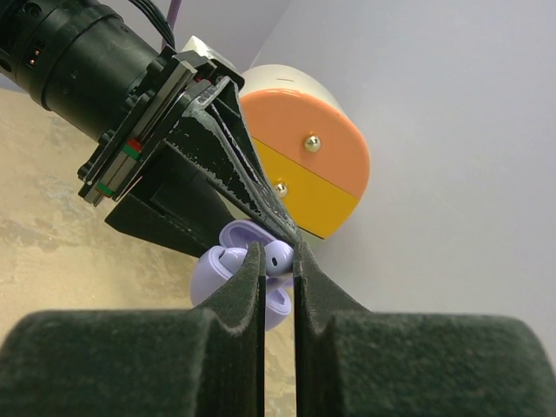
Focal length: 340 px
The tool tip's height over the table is 239 mm.
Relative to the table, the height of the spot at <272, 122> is 204 mm.
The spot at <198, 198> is 220 mm above the table.
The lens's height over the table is 319 mm.
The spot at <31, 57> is 240 mm above the table.
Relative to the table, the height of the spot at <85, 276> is 0 mm.
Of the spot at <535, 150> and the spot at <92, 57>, the spot at <92, 57> is lower.
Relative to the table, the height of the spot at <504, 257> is 236 mm.
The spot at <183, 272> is 0 mm above the table.
